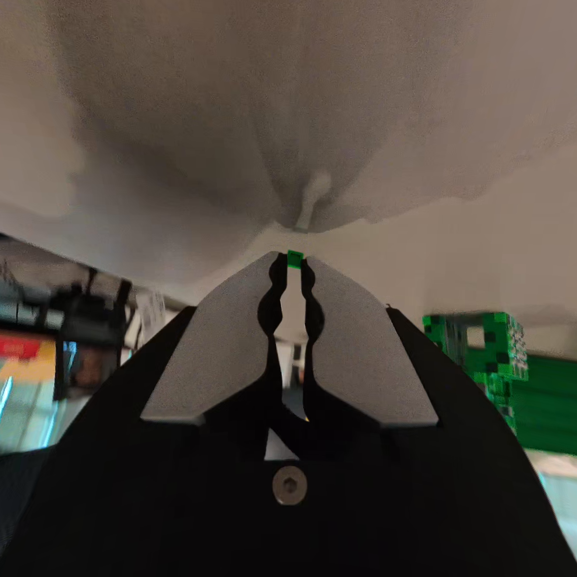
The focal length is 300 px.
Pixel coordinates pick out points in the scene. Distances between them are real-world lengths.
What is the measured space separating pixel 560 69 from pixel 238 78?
7.0cm

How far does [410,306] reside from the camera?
0.258 m

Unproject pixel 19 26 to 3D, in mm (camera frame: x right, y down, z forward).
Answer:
(-61, -59, 66)

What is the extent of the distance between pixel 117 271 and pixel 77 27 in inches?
9.34

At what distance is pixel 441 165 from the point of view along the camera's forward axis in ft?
0.297

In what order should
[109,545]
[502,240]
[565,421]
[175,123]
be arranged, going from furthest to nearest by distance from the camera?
[565,421], [502,240], [175,123], [109,545]

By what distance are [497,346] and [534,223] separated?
0.157 metres

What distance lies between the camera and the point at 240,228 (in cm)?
15.3

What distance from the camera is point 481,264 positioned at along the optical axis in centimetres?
15.6

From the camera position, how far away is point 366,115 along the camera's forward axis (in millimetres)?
77

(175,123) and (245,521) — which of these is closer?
(245,521)

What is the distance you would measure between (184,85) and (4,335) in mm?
1999

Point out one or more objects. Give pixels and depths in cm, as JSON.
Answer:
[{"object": "grey table", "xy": [283, 60], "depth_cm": 6.6}]

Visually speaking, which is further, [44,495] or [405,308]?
[405,308]

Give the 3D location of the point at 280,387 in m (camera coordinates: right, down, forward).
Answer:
(-0.002, 0.026, 0.079)

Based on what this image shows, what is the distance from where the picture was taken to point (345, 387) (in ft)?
0.231

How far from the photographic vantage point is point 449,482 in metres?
0.054

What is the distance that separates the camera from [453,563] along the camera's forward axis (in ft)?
0.138
